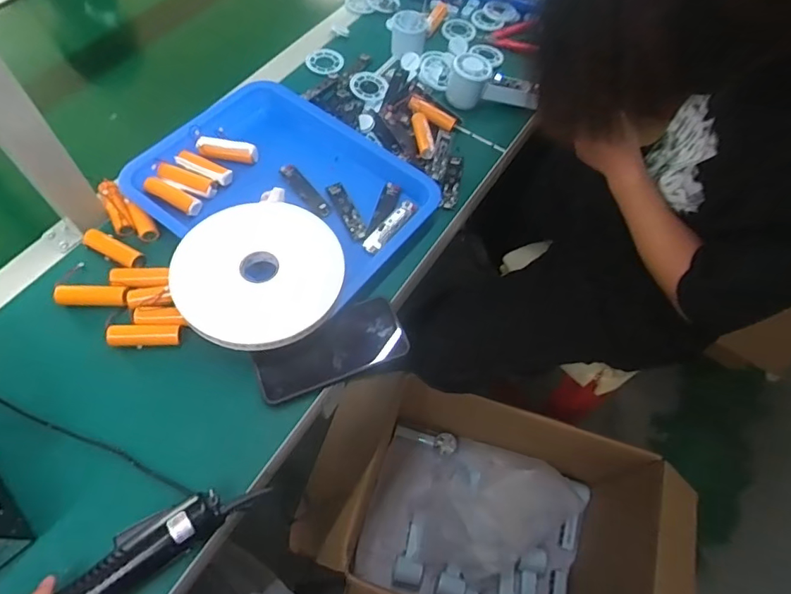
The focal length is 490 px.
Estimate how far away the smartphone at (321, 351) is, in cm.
53.4
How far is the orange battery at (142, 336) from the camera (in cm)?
52.5
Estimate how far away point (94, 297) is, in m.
0.535
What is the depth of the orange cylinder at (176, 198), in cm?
60.6
